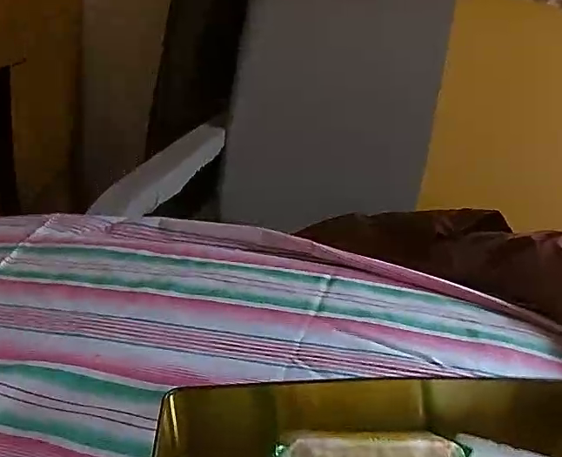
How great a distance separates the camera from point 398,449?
0.259 m

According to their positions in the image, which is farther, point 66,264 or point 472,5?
point 472,5

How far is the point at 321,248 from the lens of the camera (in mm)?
538

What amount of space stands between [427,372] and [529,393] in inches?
3.63

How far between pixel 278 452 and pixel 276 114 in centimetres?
83.7

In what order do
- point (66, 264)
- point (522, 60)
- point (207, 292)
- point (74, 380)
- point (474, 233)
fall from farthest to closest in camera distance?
1. point (522, 60)
2. point (474, 233)
3. point (66, 264)
4. point (207, 292)
5. point (74, 380)

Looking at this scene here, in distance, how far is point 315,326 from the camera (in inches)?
16.82

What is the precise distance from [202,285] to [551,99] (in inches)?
29.96

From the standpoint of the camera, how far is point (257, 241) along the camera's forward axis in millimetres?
557

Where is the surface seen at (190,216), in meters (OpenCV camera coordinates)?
(-0.186, -0.030, 1.101)

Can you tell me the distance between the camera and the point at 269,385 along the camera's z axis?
28.7 cm

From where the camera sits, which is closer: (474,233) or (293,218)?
(474,233)

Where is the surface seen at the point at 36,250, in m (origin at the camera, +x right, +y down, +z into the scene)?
(-0.264, 0.007, 0.544)

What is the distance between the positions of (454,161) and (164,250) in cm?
61.5

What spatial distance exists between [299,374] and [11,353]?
0.231 metres

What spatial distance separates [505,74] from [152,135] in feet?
2.419

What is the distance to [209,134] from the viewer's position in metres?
1.015

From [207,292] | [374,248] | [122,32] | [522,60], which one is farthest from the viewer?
[122,32]

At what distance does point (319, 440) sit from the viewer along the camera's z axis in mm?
259

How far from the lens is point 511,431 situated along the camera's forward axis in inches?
12.13

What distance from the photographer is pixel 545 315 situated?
458 mm

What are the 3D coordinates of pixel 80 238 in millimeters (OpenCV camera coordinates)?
(-221, -1, 569)

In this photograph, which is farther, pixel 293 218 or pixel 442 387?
pixel 293 218
